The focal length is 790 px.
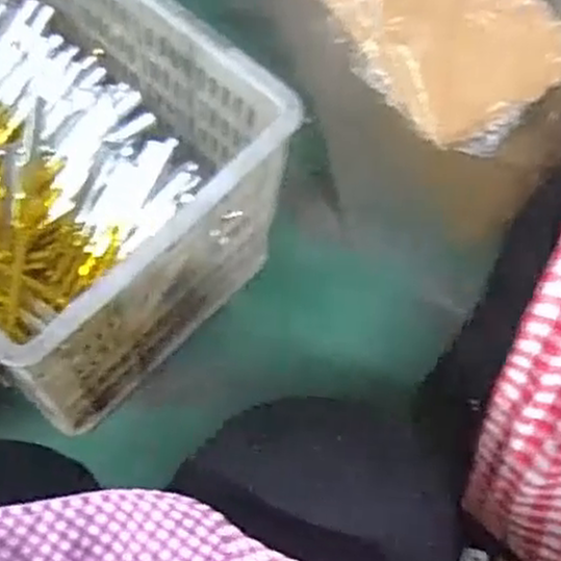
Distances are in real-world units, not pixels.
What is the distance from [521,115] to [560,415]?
0.773 feet

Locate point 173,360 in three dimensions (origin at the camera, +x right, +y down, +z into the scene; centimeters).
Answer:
(-11.3, 8.4, 81.5)

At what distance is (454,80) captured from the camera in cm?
64.0

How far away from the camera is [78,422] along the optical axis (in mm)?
756

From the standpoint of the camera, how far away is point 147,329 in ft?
2.384

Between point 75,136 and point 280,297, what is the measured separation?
276 millimetres

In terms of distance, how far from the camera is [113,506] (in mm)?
349

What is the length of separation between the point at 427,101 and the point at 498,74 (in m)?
0.053

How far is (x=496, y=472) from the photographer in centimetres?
56.8

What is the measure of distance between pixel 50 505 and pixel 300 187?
1.783 feet

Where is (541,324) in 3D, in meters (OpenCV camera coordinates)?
(0.153, 0.028, 0.496)

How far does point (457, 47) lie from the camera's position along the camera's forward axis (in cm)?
64.9

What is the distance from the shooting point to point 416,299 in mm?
913

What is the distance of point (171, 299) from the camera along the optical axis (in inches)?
28.65

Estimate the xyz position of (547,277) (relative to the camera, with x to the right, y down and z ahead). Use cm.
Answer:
(15.3, 0.0, 48.5)

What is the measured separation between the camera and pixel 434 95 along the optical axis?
2.095 feet

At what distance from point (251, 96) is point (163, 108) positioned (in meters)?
0.156

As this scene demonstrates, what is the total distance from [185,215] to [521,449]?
0.286 m
